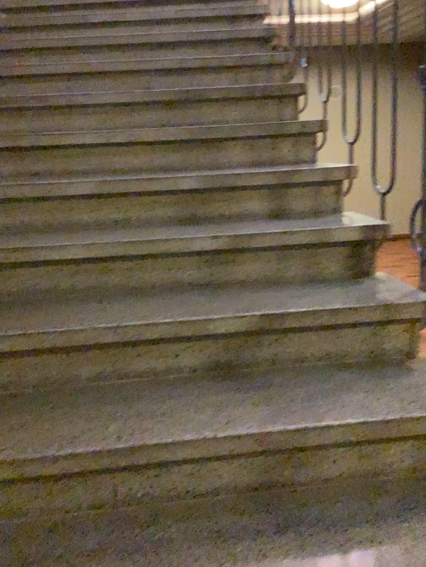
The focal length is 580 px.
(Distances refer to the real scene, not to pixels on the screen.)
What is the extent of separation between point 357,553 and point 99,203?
138 cm

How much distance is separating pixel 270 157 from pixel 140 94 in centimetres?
68

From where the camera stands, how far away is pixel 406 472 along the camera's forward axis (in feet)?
4.36

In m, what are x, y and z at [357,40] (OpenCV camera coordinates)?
(0.52, -0.87, 2.05)

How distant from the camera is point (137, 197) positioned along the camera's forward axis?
2.08 meters

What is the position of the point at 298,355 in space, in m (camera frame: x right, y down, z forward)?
(0.23, 0.19, 1.57)

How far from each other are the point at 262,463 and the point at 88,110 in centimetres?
174

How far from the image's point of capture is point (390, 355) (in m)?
1.58

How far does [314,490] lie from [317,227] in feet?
2.85

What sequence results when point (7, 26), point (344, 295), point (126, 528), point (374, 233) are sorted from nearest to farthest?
point (126, 528)
point (344, 295)
point (374, 233)
point (7, 26)

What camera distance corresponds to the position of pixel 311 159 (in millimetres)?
2256

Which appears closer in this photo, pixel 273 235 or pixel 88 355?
pixel 88 355

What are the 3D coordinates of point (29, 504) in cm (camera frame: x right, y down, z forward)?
(-40, 48, 126)

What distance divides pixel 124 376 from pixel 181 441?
0.32 meters

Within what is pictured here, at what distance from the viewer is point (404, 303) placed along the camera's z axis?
1.57 meters

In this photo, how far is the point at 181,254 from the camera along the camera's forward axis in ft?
5.86

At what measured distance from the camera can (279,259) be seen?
1.81m

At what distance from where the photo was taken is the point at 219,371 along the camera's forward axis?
1.53 m

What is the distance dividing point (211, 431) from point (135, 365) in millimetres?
358

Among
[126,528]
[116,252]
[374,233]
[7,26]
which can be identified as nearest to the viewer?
[126,528]

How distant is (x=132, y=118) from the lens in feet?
7.98

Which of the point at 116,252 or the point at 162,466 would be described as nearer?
the point at 162,466

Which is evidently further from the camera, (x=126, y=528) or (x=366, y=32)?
(x=366, y=32)
